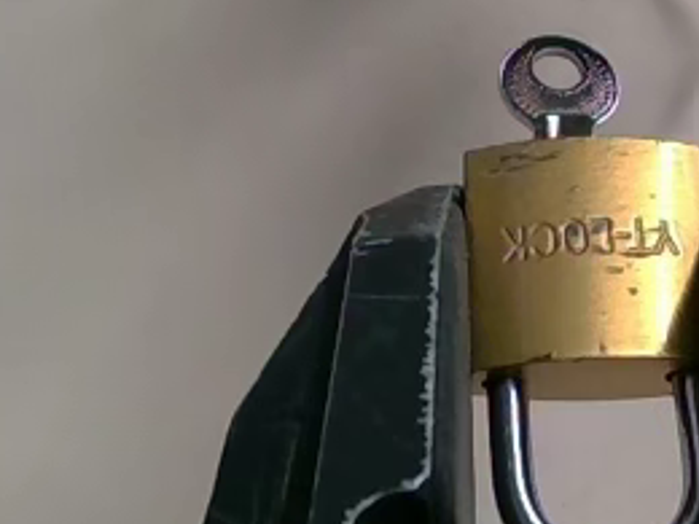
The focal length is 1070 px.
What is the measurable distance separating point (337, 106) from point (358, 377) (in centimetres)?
16.6

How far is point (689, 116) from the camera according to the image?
0.271 m

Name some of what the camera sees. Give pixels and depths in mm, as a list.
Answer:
- small brass padlock [584, 267]: 93 mm
- key [560, 92]: 111 mm

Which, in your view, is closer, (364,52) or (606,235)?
(606,235)

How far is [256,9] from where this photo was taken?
23.3 cm

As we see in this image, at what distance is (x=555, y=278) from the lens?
9.3 centimetres

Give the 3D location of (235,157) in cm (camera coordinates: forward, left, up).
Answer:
(21.7, 2.2, 2.1)

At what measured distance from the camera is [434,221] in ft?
0.294

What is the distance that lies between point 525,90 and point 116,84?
0.120 m

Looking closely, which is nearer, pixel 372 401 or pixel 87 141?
pixel 372 401

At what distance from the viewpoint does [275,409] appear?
0.233ft

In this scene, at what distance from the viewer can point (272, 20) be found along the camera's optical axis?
0.765 feet

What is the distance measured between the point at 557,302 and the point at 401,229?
16mm

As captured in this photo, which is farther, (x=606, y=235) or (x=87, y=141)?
(x=87, y=141)

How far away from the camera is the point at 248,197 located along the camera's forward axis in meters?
0.214

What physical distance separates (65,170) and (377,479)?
151 mm

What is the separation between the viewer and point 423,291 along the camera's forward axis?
0.078 meters

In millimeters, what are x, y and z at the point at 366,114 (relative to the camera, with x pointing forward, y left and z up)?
(233, -4, 33)
